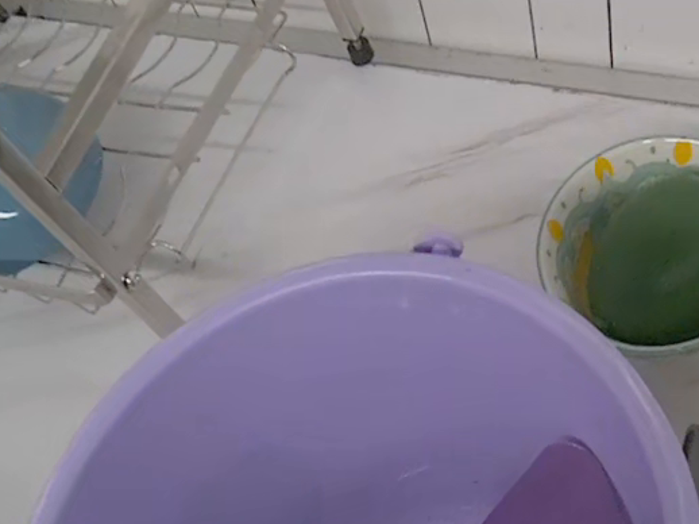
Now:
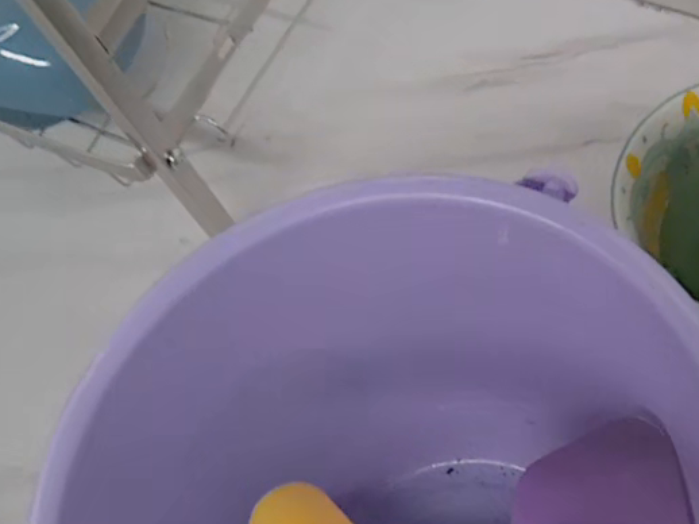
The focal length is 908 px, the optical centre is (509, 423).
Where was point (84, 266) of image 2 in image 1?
[63, 397]
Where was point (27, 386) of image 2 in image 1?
[15, 515]
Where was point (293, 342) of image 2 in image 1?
[240, 425]
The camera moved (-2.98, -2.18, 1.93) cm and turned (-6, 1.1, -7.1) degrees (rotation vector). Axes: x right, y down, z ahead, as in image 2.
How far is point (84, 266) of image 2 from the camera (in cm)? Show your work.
In image 1: (63, 397)
Lens distortion: small, but non-square pixels can throw off triangulation
Depth ≈ 50.6 cm
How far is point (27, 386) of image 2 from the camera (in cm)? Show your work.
In image 1: (15, 515)
Lens distortion: small
With the camera's turn undone = (15, 515) rotated by (6, -1.1, 7.1) degrees = (-9, 357)
Shift in x = -9 − 27 = -36 px
Pixels from centre = -9 − 509 = -518 px
Depth = (focal length × move right − pixels from centre × move ahead) / shift = (908 × (-2.98) − (-518) × 1.93) / (-36) = (-2705.84 − (-999.74)) / (-36) = -1706.1 / (-36) = 47.4 cm
